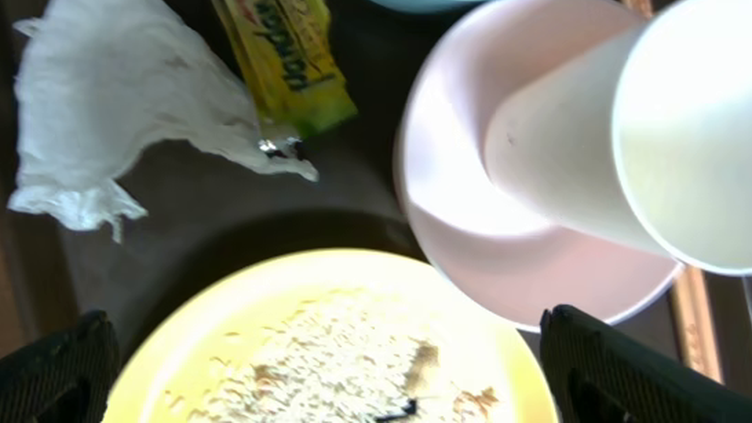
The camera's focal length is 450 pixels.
Query: Point the gripper at the white tissue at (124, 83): going by the camera picture, up or down?
Result: Up.
Query: Point the gripper at the big yellow plate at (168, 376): going by the camera picture, up or down?
Result: Down.
Query: What forward distance along the gripper's axis separates the fingertips from the white tissue?
Result: 8 centimetres.
Query: Please report the left/right offset of the big yellow plate from the gripper.
Result: Left 6 centimetres.
Query: distance left right from fingers to the white tissue?
Result: Left 7 centimetres.
